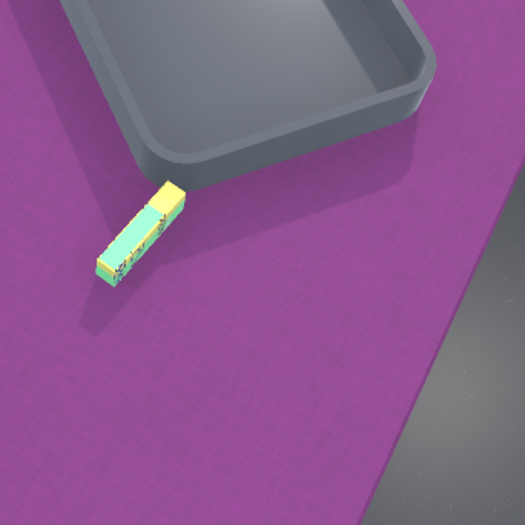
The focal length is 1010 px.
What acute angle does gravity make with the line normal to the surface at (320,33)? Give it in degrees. approx. 0 deg
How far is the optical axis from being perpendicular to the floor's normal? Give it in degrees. approx. 62 deg
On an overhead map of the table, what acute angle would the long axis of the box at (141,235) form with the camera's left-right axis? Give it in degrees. approx. 55 deg
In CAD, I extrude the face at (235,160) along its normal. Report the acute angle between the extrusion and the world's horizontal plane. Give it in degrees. approx. 0 deg
